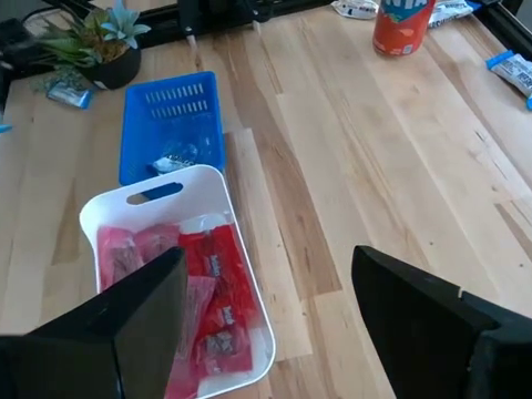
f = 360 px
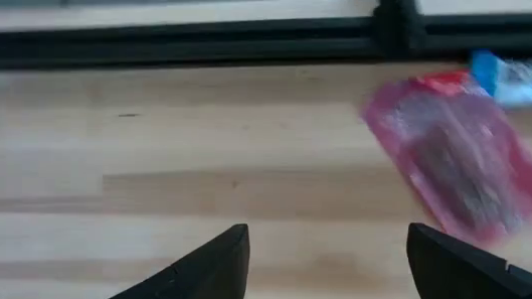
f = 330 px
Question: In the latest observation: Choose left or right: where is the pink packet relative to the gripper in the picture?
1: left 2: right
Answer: 2

